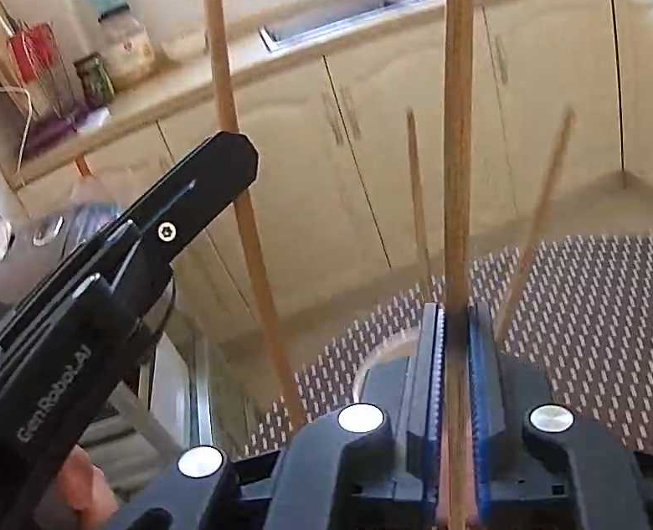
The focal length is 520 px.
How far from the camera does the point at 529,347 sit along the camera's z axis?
1.335 feet

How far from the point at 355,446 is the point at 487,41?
1307 mm

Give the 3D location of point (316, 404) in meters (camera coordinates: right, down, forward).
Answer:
(-0.013, 0.119, 0.434)

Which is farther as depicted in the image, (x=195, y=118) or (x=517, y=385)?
(x=195, y=118)

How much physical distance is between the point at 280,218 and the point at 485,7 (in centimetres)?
73.8

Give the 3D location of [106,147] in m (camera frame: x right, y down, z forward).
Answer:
(-0.533, -0.252, 1.135)

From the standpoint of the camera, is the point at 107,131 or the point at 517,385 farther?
the point at 107,131

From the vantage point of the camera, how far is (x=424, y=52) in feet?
3.835

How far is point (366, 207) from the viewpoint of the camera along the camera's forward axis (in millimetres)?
1344

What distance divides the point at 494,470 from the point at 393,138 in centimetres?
125.3

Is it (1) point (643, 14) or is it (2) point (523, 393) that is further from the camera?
(1) point (643, 14)

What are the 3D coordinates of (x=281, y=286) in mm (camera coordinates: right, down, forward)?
(-122, 59, 1398)

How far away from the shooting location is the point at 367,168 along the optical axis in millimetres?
1297

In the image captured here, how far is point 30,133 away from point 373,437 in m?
1.377

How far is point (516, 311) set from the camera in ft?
1.438

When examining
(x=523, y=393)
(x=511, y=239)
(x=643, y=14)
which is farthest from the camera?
(x=511, y=239)

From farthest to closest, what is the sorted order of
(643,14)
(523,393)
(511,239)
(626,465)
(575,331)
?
(511,239) > (643,14) > (575,331) > (523,393) > (626,465)

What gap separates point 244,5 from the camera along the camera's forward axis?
1.509 metres

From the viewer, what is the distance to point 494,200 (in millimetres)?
1417

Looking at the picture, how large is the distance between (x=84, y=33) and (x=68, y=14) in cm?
8.6

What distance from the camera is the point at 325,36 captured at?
1141 millimetres

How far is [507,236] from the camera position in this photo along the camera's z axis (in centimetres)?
149.7

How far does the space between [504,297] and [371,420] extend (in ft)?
1.307
